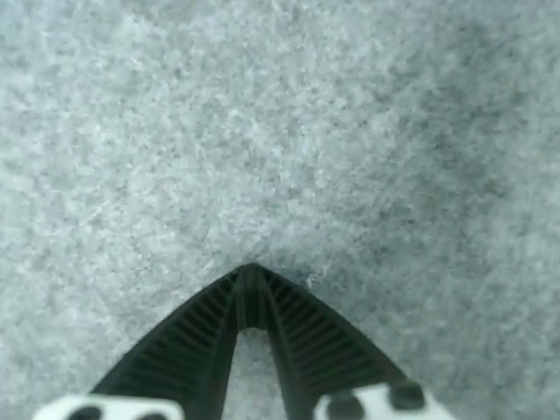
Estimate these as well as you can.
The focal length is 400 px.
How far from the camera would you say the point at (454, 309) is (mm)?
About 147 mm from the camera.
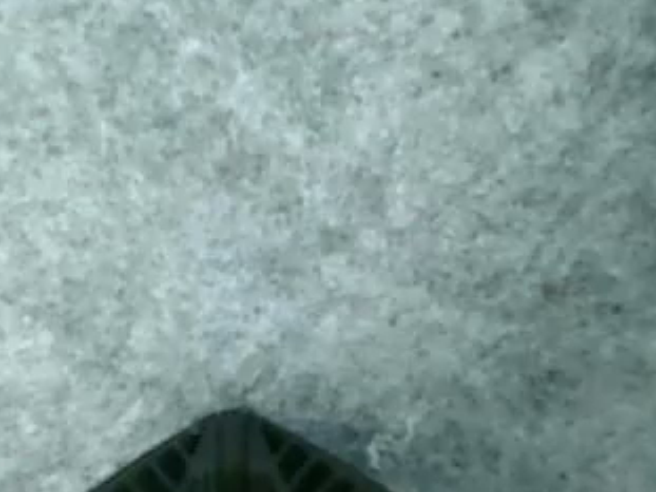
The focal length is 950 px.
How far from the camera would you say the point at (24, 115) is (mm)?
About 130 mm from the camera.
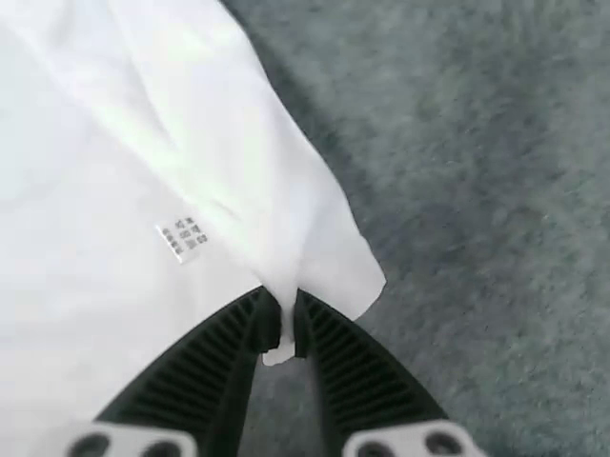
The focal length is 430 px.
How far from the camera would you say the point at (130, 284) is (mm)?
About 159 mm from the camera.
